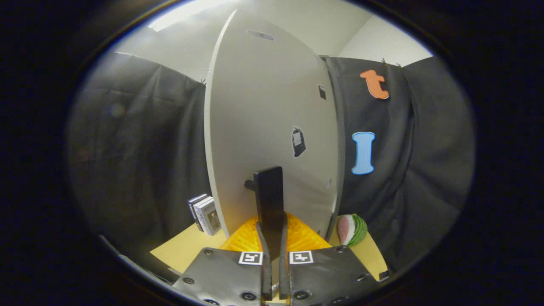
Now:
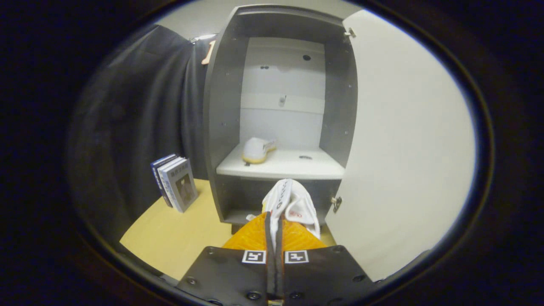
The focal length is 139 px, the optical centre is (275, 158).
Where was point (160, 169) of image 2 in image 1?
[195, 205]
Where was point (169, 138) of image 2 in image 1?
[199, 178]
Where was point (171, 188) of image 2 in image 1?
[204, 219]
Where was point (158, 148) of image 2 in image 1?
[191, 186]
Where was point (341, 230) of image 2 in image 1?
hidden
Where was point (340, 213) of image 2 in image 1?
hidden
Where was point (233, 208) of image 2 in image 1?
hidden
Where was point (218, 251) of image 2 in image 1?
on the gripper
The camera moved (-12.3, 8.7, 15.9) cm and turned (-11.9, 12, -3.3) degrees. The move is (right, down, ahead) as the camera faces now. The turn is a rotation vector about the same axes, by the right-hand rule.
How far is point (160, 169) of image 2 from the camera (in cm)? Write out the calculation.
Match in image 1: (195, 205)
Lens distortion: too large to triangulate
Depth by eye ≈ 38.3 cm
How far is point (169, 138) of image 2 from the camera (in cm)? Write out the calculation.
Match in image 1: (199, 178)
Lens distortion: too large to triangulate
Depth by eye ≈ 66.2 cm
